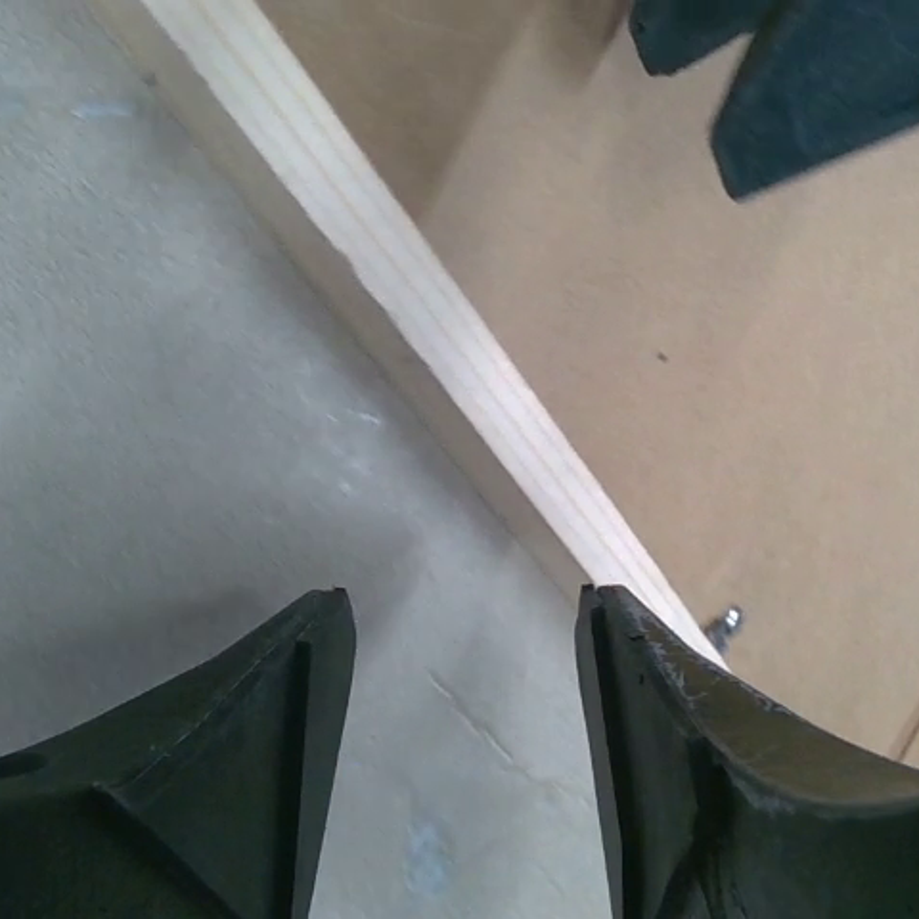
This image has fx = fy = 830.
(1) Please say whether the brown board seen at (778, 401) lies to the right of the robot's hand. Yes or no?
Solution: yes
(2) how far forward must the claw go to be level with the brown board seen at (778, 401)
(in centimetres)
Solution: Roughly 8.6 cm ahead of the tips.
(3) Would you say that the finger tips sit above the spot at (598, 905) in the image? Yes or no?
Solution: Yes.
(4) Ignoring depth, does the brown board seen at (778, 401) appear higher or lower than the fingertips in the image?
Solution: The brown board seen at (778, 401) is higher in the image.
